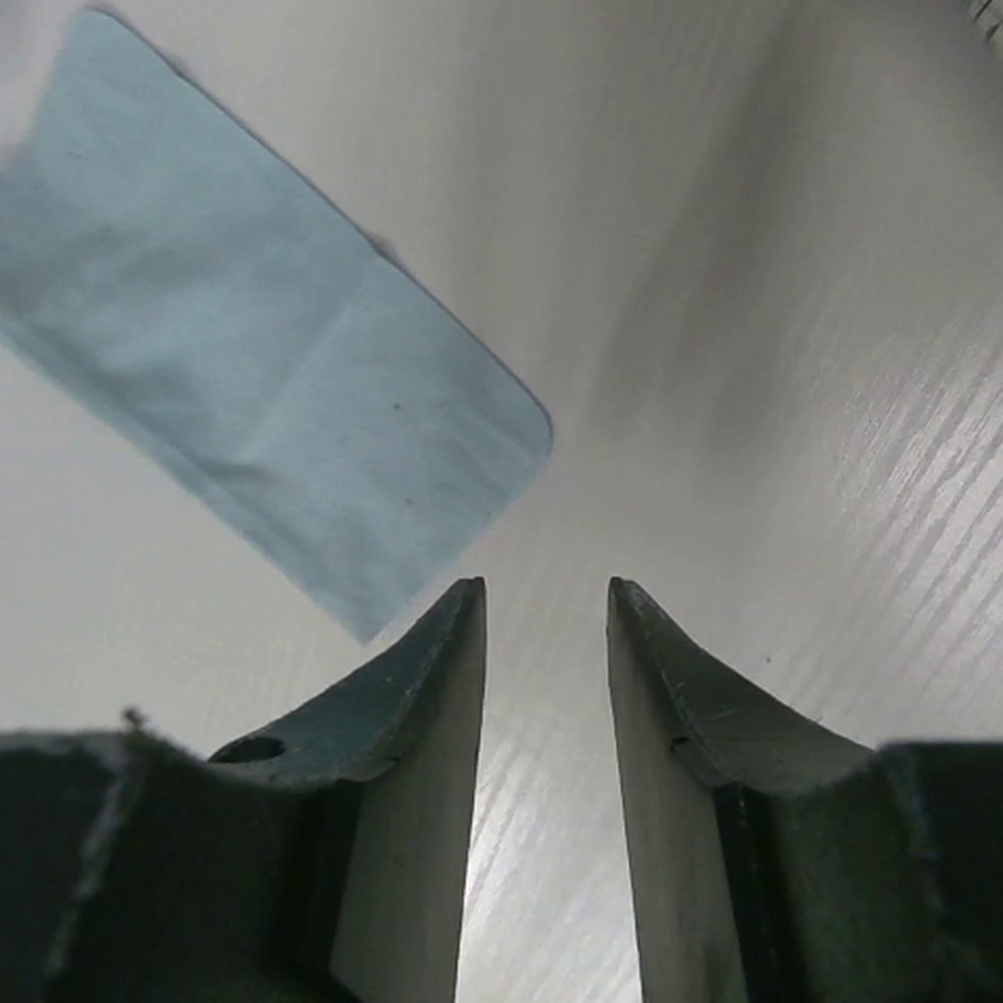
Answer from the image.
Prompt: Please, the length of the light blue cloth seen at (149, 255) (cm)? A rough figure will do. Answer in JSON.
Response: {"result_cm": 14}

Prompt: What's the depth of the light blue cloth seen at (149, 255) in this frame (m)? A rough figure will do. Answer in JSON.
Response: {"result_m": 0.19}

